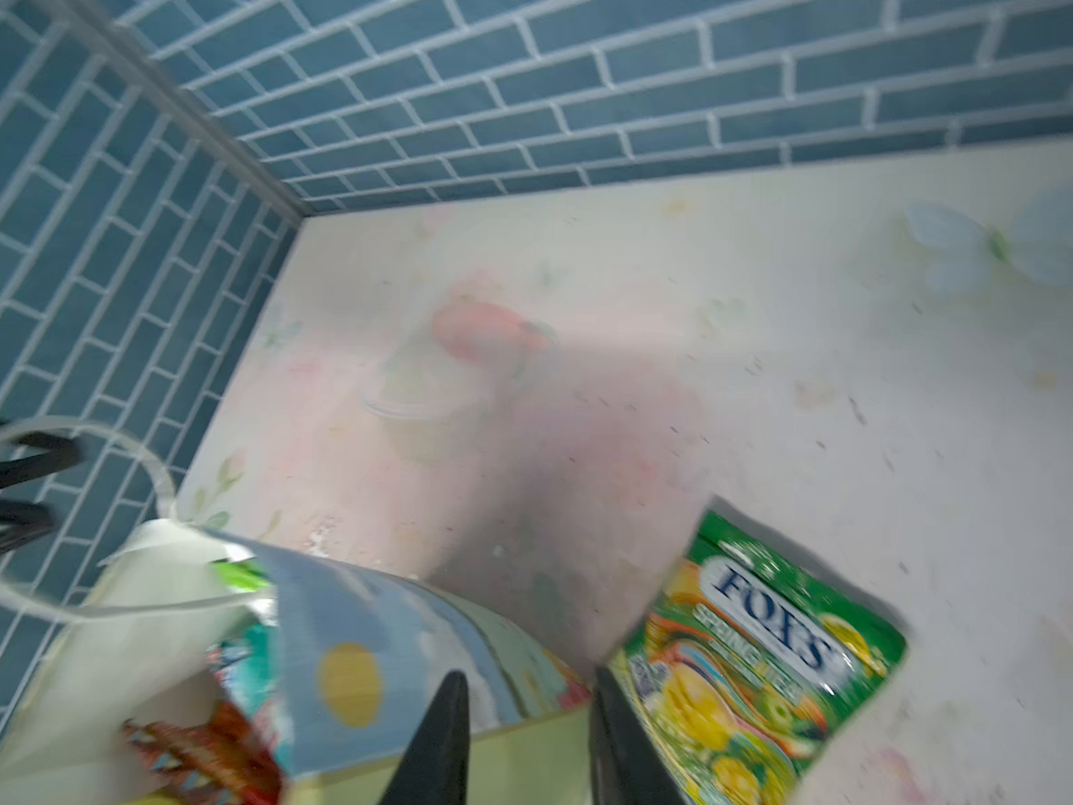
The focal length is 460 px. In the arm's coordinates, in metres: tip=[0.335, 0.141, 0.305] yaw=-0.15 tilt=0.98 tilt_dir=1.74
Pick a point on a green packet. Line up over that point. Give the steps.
Green packet: pixel (753, 659)
Where the gripper would land: (683, 673)
Gap right in the picture ≈ 0.043 m
Gap up in the picture ≈ 0.008 m
Picture right, in the arm's axes = (cos(yaw), sin(yaw)) = (cos(-0.15), sin(-0.15)) = (0.989, -0.149)
Picture up, in the arm's axes = (-sin(yaw), cos(yaw)) = (0.149, 0.989)
Move = gap right × picture right + gap up × picture up = 0.043 × (0.989, -0.149) + 0.008 × (0.149, 0.989) = (0.044, 0.002) m
New position = tip + move = (0.335, 0.141) + (0.044, 0.002) = (0.379, 0.143) m
Length of the move = √(0.044² + 0.002²) = 0.044 m
Lined up already (within 0.02 m)? 0.044 ≥ 0.02, so no
